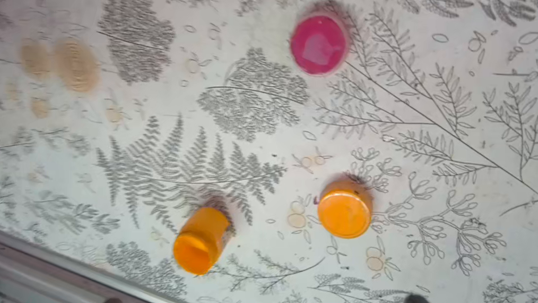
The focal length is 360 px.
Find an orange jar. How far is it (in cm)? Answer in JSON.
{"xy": [198, 246], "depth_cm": 24.2}
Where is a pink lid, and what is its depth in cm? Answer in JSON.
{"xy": [318, 42], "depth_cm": 19.8}
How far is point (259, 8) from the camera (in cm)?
21.3
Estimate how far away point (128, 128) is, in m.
0.27
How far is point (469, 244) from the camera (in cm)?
21.8
